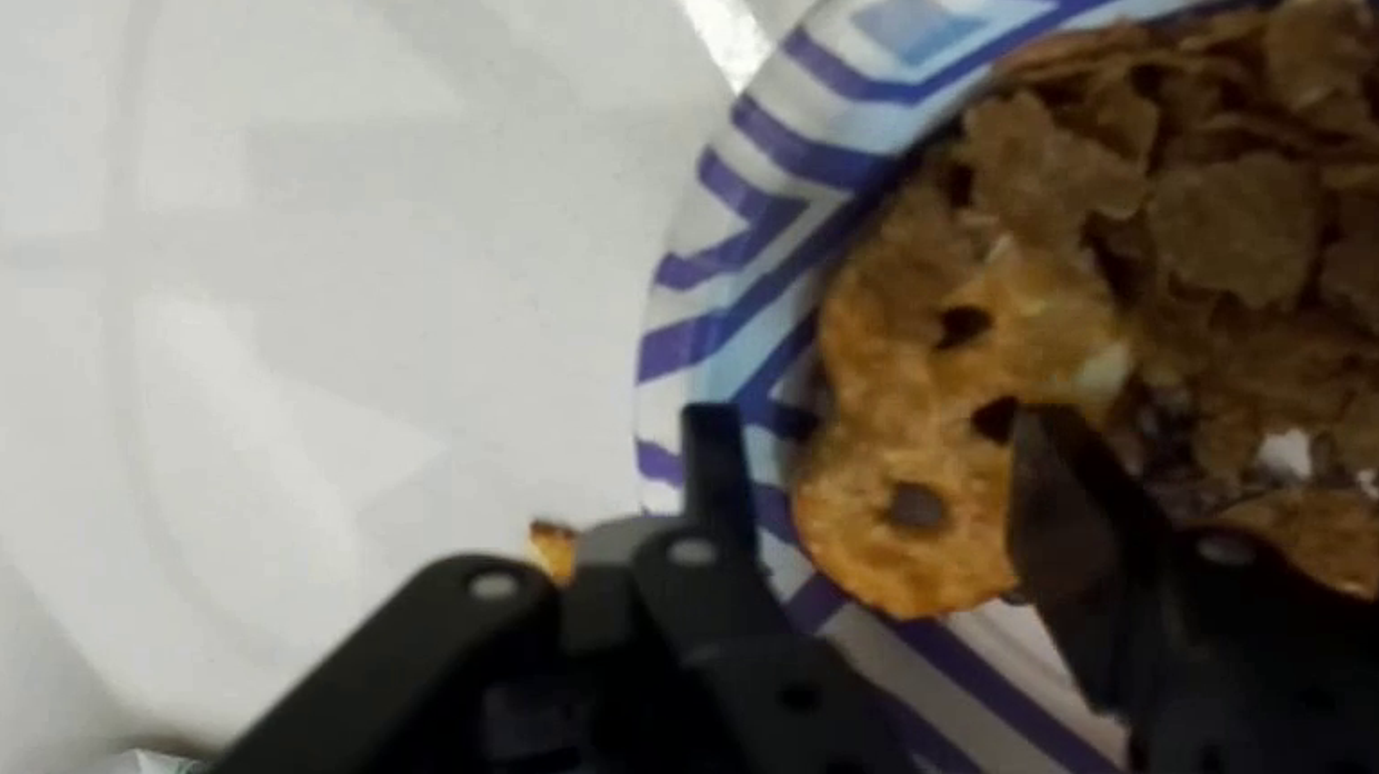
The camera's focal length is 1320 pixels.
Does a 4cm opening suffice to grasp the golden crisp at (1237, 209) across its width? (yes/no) Yes
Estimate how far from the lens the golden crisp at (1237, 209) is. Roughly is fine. 15cm
